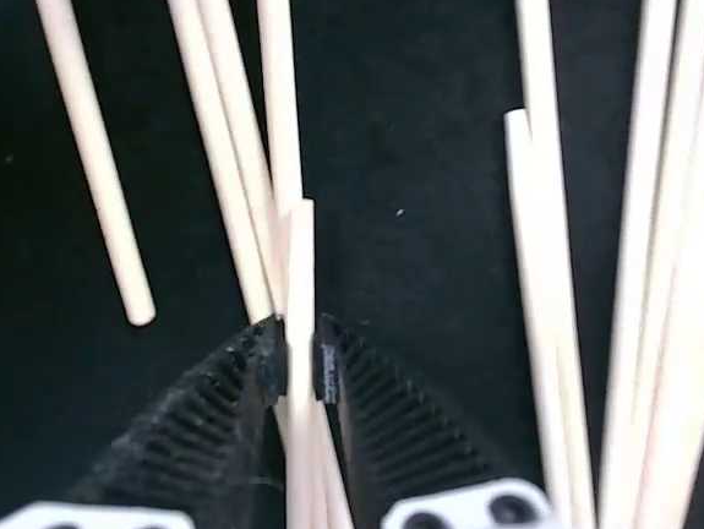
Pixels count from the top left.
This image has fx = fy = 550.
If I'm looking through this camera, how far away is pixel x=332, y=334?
Estimated at 12.0 centimetres.
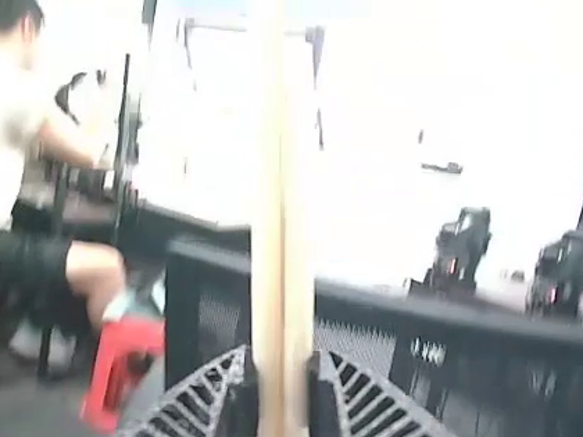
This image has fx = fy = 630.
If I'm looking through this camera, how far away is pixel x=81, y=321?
Estimated at 214.5 centimetres.
